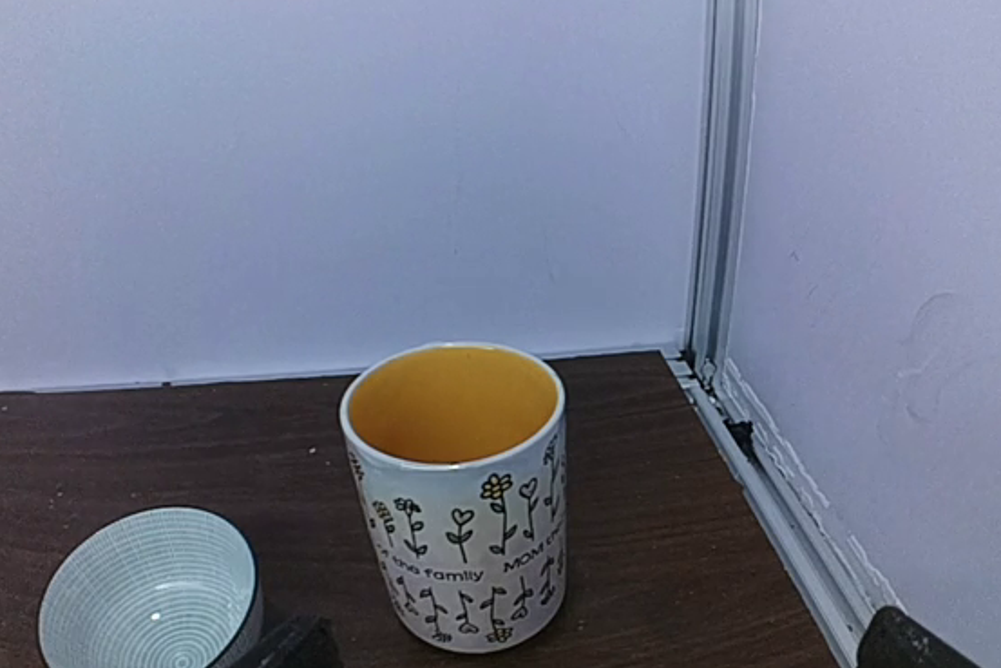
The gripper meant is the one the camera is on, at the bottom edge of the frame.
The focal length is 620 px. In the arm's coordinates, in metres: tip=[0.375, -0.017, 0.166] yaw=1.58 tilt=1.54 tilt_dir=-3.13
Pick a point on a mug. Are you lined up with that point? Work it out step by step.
Mug: pixel (455, 426)
Going straight down, the gripper lands: below the picture
Gap right in the picture ≈ -0.063 m
Gap up in the picture ≈ 0.170 m
Picture right, in the arm's axes = (cos(yaw), sin(yaw)) = (cos(1.58), sin(1.58)) = (-0.009, 1.000)
Picture up, in the arm's axes = (-sin(yaw), cos(yaw)) = (-1.000, -0.009)
Move = gap right · picture right + gap up · picture up = -0.063 · (-0.009, 1.000) + 0.170 · (-1.000, -0.009) = (-0.169, -0.065) m
Goal = tip + move = (0.375, -0.017) + (-0.169, -0.065) = (0.206, -0.082) m
Distance to move = √((-0.169)² + (-0.065)²) = 0.181 m
Lined up (within 0.02 m)? 0.181 ≥ 0.02, so no
